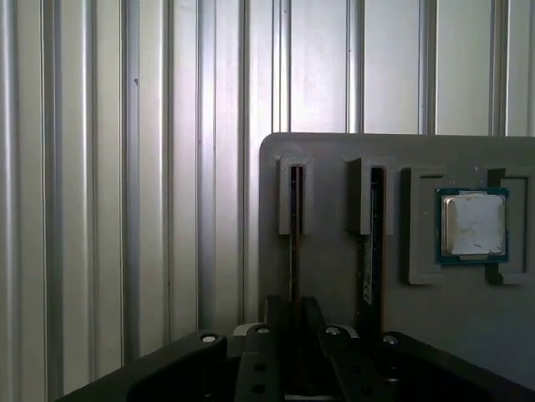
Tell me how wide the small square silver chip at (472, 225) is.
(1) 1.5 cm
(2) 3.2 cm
2
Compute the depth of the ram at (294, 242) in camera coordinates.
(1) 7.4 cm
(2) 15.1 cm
2
